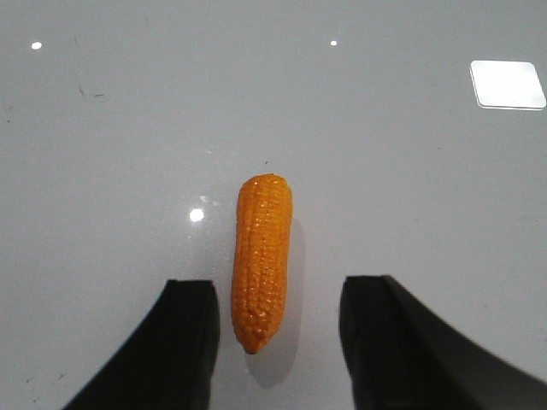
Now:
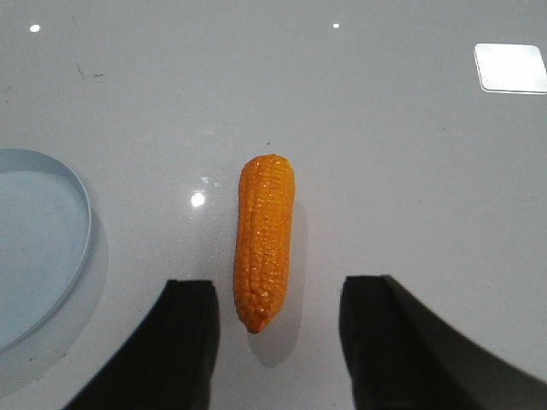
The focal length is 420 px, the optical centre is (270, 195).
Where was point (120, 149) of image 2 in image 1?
[120, 168]
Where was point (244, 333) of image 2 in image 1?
[242, 354]
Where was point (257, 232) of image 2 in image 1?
[255, 252]
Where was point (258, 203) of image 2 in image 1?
[256, 223]
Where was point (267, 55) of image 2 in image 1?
[266, 76]
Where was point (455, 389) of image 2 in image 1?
on the gripper
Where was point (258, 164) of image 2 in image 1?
[256, 184]
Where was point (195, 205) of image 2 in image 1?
[193, 224]
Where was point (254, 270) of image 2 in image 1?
[251, 290]
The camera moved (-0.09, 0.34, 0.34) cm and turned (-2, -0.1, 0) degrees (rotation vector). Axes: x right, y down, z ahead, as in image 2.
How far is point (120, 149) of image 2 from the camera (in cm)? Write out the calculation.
In image 1: (120, 168)
Lens distortion: small
Corrected for the turn = (120, 168) rotated by (2, 0.1, 0) degrees = (120, 153)
Shift in y = 153 - 149 = 4 px, too small to triangulate
Depth by eye ~ 39.0 cm
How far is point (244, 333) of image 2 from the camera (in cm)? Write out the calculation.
In image 1: (242, 354)
Lens distortion: small
Corrected for the turn = (242, 354) rotated by (2, 0.1, 0) degrees = (243, 337)
Shift in y = 337 - 333 = 4 px, too small to triangulate
Depth by eye ~ 30.1 cm
